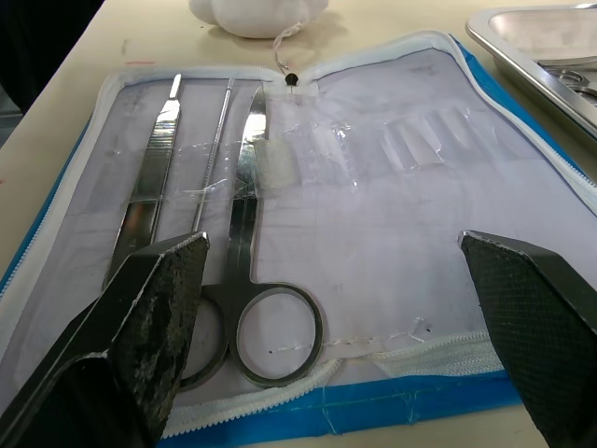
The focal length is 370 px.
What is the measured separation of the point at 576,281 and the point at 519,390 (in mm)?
24

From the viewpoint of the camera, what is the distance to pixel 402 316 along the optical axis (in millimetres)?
88

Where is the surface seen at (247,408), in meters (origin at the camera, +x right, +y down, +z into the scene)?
(-0.011, 0.040, 0.077)

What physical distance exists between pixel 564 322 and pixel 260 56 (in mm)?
176

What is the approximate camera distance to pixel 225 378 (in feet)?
0.268

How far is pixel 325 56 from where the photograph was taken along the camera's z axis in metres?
0.187

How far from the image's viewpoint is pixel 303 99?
15.0cm

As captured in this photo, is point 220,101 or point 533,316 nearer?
point 533,316

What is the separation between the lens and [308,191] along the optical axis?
0.377 feet

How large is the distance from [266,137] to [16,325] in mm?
91

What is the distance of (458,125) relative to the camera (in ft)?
0.432

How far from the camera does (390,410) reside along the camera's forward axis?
0.076m

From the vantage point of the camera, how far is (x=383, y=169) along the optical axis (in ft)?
0.394

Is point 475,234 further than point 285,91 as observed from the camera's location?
No

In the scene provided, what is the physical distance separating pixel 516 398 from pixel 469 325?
1.7cm

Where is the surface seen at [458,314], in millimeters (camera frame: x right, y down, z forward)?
(39, 22, 88)

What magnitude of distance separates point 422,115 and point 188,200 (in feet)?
0.296

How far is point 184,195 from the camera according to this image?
115 millimetres

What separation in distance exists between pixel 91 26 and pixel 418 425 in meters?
0.268

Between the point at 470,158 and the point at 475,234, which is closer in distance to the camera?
the point at 475,234

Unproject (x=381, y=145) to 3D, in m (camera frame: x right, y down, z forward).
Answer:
(0.029, -0.027, 0.128)

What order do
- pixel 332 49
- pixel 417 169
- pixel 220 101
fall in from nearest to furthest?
pixel 417 169, pixel 220 101, pixel 332 49

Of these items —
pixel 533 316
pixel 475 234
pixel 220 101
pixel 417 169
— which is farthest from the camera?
pixel 220 101
